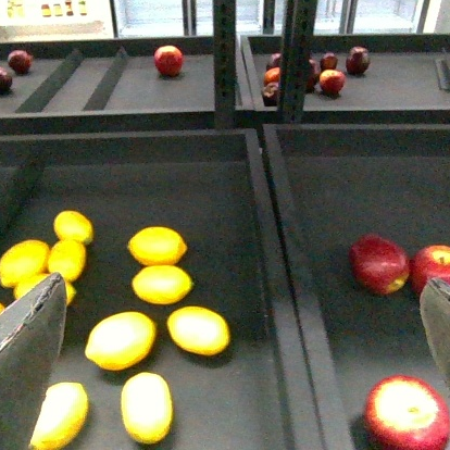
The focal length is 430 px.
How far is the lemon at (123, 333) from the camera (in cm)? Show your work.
True size ≈ 7.5 cm
Edge pixels: (106, 369), (134, 312)
Size in pixels = √((134 − 106)² + (369 − 312)²) = 64 px
Distance from the camera = focal length × true size / size in pixels = 430 × 7.5 / 64 = 50.4 cm
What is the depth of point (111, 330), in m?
0.531
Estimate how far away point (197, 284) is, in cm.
66.6
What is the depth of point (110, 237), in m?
0.768
